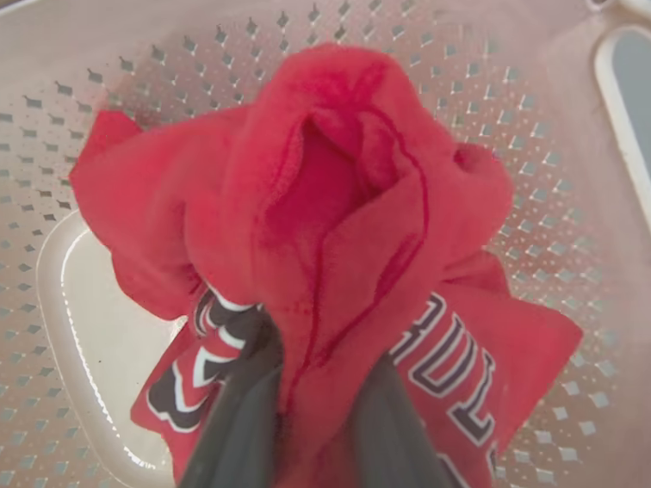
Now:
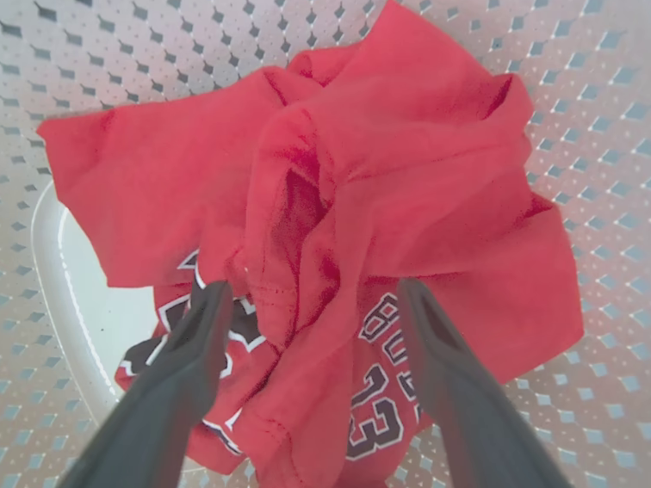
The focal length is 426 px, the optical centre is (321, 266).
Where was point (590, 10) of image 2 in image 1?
[511, 78]
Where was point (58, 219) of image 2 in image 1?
[60, 260]
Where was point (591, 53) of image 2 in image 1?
[515, 111]
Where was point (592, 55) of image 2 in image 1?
[516, 114]
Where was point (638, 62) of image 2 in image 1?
[550, 119]
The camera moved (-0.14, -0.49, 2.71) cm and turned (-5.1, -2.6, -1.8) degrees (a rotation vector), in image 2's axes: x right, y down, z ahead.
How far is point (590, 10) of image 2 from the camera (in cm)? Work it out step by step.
Match in image 1: (511, 78)
Lens distortion: too large to triangulate
Depth: about 14.8 cm
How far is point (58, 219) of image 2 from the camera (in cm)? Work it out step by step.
Match in image 1: (60, 260)
Lens distortion: small
With the camera's turn undone = (60, 260) rotated by (5.1, 2.6, 1.8) degrees = (85, 215)
Shift in x = 85 - 58 = 27 px
Pixels from centre = 85 - 321 = -236 px
Depth = (focal length * move right - pixels from centre * move ahead) / shift = (426 * (-0.14) - (-236) * 2.71) / 27 = (-59.64 - (-639.56)) / 27 = 579.92 / 27 = 21.5 cm
